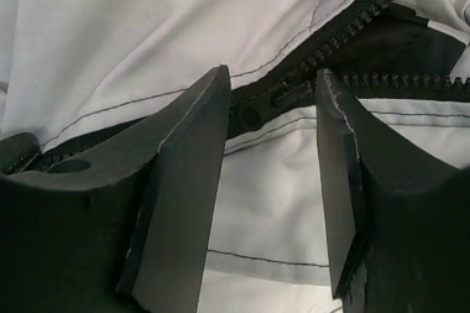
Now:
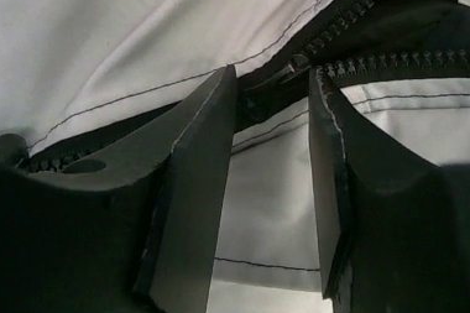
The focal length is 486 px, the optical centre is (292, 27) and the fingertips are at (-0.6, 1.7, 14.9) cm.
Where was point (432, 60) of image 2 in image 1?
[409, 82]
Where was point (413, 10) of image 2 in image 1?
[388, 32]
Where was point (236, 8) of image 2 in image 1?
[232, 25]
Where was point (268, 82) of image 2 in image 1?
[262, 96]
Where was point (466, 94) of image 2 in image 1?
[438, 115]
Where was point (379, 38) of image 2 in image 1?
[356, 57]
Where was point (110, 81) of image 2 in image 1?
[117, 87]
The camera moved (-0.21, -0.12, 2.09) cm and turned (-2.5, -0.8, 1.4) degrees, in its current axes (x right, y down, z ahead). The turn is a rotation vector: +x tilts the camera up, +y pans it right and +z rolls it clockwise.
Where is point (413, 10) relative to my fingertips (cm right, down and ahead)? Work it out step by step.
In image 1: (388, 32)
Lens distortion: small
Corrected for the turn = (388, 32) rotated by (2.5, 0.8, -1.4) degrees = (395, 8)
Parallax in x = 395 - 413 = -18 px
Pixels from centre = 395 - 292 = 103 px
Depth = (focal length · move right - pixels from centre · move ahead) / parallax = (486 · (-0.21) - 103 · 2.09) / (-18) = (-102.06 - 215.27) / (-18) = -317.33 / (-18) = 17.6 cm
Right of the camera = (x - centre x) · depth / focal length = (413 - 292) · 17.6 / 486 = 4.4 cm
Down from the camera = (y - centre y) · depth / focal length = (10 - 27) · 17.6 / 486 = -0.6 cm
From the fingertips = (right, down, depth) - fingertips = (4.4, -0.6, 17.6) - (-0.6, 1.7, 14.9) = (5.0, -2.3, 2.7) cm
Would closing now pinch that exact spot? no
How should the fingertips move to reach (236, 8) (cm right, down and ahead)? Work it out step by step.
In image 1: (232, 25)
Lens distortion: small
Corrected for the turn = (232, 25) rotated by (2.5, 0.8, -1.4) degrees = (239, 5)
Parallax in x = 239 - 236 = 3 px, too small to triangulate
Depth by eye ≈ 15.9 cm
Right of the camera = (x - centre x) · depth / focal length = (236 - 292) · 15.9 / 486 = -1.8 cm
Down from the camera = (y - centre y) · depth / focal length = (8 - 27) · 15.9 / 486 = -0.6 cm
From the fingertips = (right, down, depth) - fingertips = (-1.8, -0.6, 15.9) - (-0.6, 1.7, 14.9) = (-1.2, -2.3, 1.0) cm
Would closing now pinch that exact spot? no
